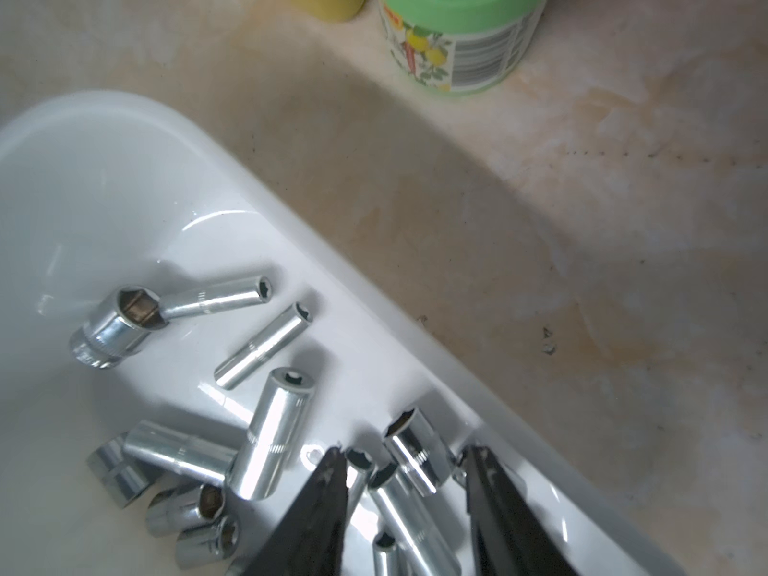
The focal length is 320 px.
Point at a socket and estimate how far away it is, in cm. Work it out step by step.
Position in the image: (419, 458)
Endpoints: (400, 466), (440, 438)
Span in pixels = √((440 - 400)² + (466 - 438)²) = 49 px
Actual span ≈ 2.0 cm
Distance from the camera = focal length · actual span / span in pixels = 320 · 2.0 / 49 = 13.1 cm
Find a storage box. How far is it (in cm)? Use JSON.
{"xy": [72, 164], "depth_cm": 9.3}
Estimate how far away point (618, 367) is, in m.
0.136
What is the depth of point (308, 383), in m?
0.140
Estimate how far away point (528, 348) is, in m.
0.139
